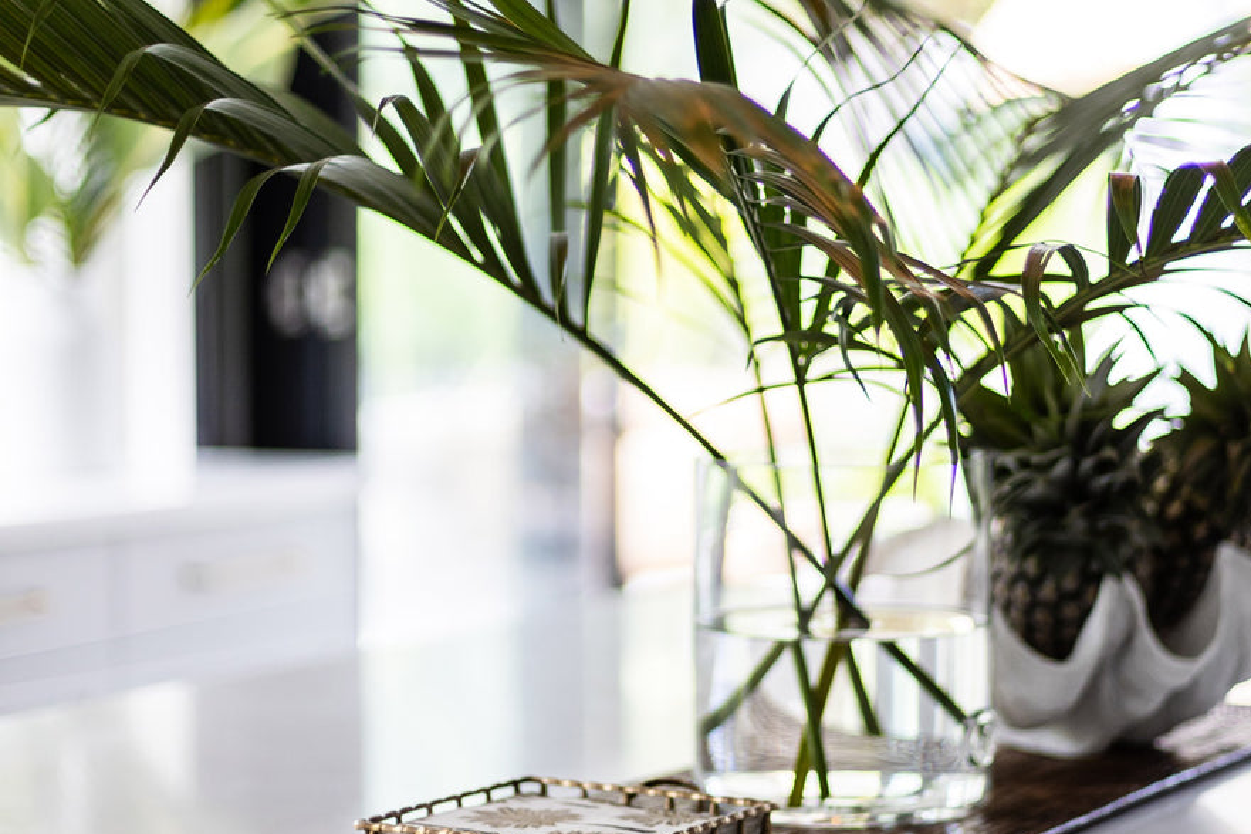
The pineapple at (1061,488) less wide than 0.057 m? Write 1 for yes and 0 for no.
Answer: 0
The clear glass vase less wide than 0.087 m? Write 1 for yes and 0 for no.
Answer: 0
